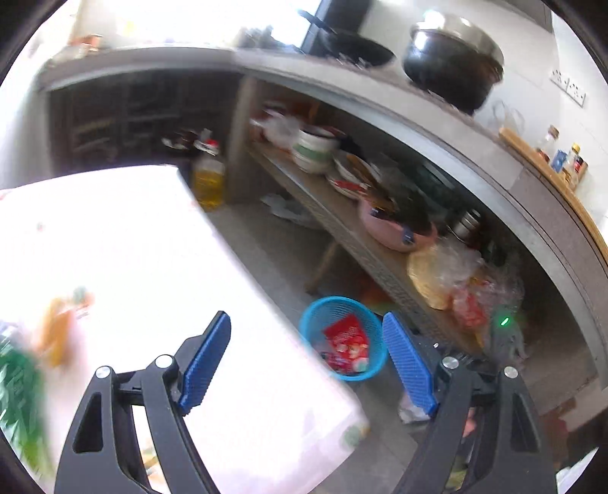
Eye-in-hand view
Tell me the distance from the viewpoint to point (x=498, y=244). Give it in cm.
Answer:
61.1 cm.
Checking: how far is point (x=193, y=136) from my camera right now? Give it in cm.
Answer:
98.0 cm.
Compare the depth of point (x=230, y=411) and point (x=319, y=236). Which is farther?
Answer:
Point (x=319, y=236).
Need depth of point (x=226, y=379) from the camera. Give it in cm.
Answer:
19.4 cm.
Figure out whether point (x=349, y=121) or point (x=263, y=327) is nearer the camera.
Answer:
Point (x=263, y=327).
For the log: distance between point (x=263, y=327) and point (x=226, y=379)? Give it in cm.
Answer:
7.4 cm.
